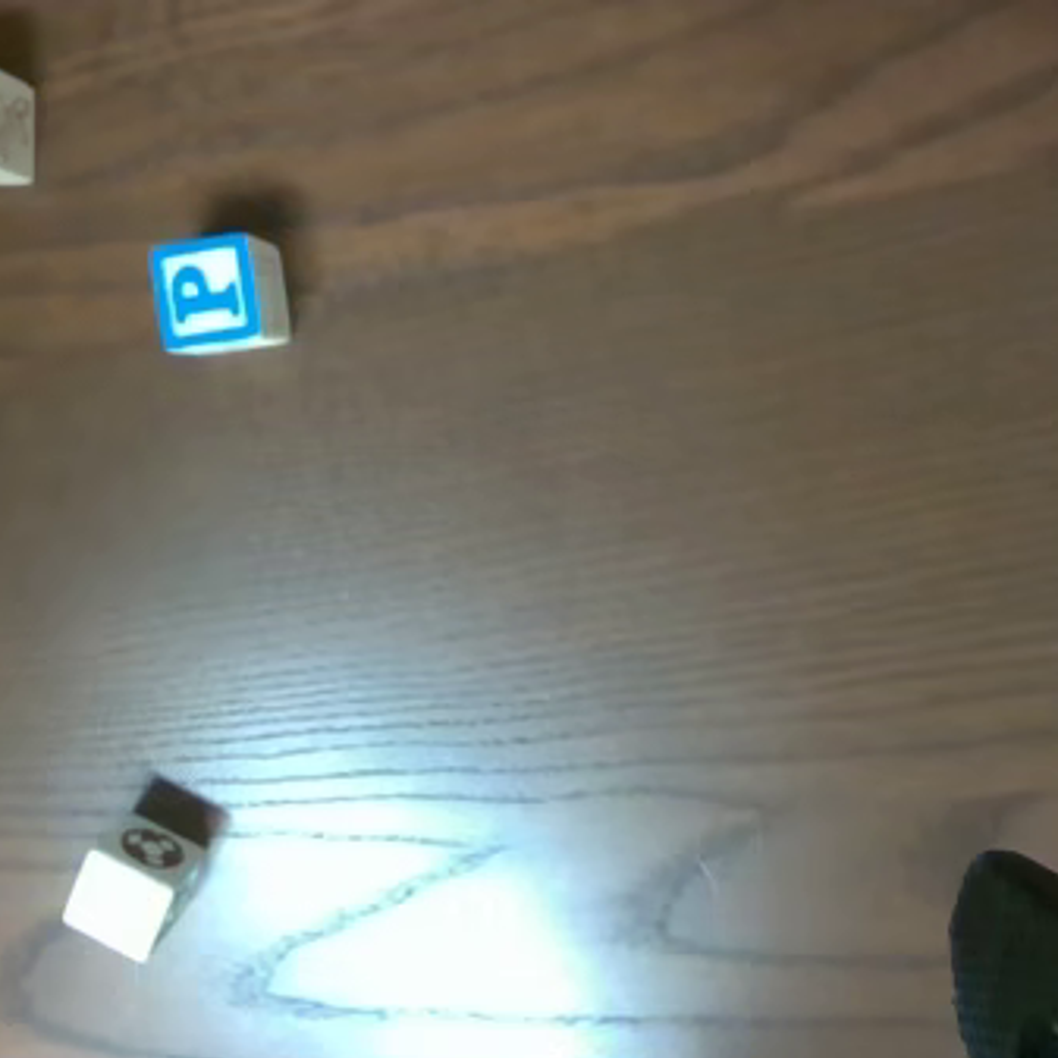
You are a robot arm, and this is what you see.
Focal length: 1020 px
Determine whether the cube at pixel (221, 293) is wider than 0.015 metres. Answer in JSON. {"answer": true}
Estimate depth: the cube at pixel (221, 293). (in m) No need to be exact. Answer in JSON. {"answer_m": 0.29}
